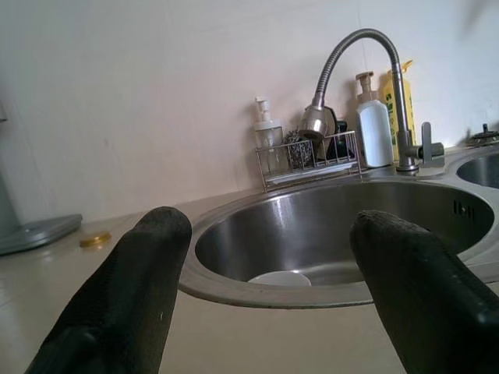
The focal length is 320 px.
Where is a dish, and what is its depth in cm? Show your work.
Location: (280, 277)
Endpoints: (251, 278), (309, 278)
Apparent size = 309 - 251 = 58 px
Physical size ≈ 9.7 cm
Depth = focal length · physical size / apparent size = 320 · 9.7 / 58 = 53.5 cm
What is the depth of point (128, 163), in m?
0.693
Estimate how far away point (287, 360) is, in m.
0.179
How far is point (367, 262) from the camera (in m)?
0.094
